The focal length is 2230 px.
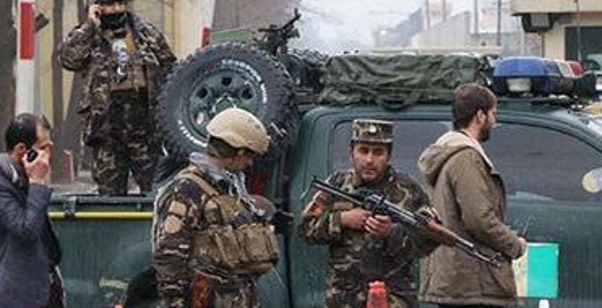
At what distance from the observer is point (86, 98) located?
41.5 ft

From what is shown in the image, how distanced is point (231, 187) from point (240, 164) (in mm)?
111

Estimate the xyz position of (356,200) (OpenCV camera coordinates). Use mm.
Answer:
(245, 206, 9907)

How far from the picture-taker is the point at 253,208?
942cm

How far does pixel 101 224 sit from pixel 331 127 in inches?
53.4

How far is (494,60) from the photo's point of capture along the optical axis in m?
12.7

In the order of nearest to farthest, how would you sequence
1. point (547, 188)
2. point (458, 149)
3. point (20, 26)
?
point (458, 149)
point (547, 188)
point (20, 26)

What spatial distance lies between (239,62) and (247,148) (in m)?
2.75

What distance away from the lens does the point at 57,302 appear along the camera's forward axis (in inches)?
417

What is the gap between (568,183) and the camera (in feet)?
38.4

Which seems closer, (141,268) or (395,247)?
(395,247)

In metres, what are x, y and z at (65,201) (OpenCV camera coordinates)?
(-1.28, 0.26, 12.08)

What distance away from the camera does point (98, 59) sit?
12.5 meters

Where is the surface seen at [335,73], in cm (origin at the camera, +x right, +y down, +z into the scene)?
(19, -44, 1216)

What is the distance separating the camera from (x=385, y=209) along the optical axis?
32.1 ft

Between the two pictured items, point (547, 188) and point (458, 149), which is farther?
point (547, 188)

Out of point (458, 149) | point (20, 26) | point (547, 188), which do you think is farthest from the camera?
point (20, 26)

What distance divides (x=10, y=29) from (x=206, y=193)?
2396 cm

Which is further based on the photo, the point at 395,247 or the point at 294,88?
the point at 294,88

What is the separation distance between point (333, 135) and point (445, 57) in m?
0.73

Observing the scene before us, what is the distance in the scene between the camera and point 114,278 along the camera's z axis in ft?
39.5

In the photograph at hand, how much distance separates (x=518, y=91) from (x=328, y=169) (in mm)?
1099

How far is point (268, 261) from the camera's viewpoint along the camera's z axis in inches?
368
